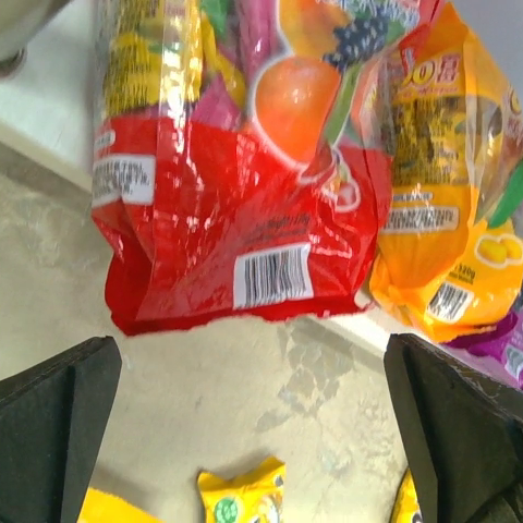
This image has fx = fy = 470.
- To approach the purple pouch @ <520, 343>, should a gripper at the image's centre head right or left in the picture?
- Right.
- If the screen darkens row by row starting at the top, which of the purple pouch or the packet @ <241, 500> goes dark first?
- The purple pouch.
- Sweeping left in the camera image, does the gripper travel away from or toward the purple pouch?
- Away from.
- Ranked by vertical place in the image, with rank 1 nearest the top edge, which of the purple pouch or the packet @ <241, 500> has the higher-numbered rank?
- The packet.
